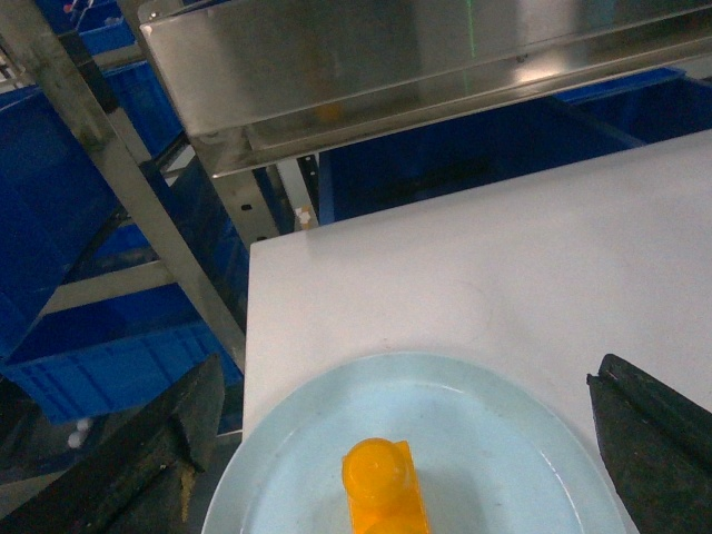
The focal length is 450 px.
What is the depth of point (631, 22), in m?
0.282
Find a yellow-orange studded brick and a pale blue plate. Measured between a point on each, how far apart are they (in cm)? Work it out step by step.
Yellow-orange studded brick: pixel (383, 488), depth ≈ 16.7 cm
Pale blue plate: pixel (501, 445), depth ≈ 22.5 cm
Difference in the image plane ≈ 6.2 cm
Depth difference = 22.5 - 16.7 = 5.8 cm
Straight-line distance = √(difference in the image plane² + depth difference²) = √(6.2² + 5.8²) = 8.5 cm
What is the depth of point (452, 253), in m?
0.337
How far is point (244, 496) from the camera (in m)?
0.225
